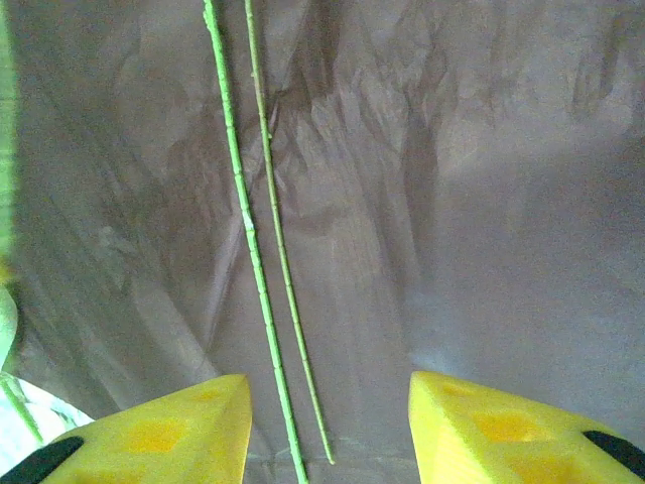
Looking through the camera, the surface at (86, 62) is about 26.7 cm away.
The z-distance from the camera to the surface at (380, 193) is 21.0 cm.
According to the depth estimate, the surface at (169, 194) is 26.5 cm from the camera.
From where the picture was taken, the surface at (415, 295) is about 21.6 cm away.
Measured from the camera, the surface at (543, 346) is 19.6 cm away.
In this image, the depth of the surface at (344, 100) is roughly 20.6 cm.
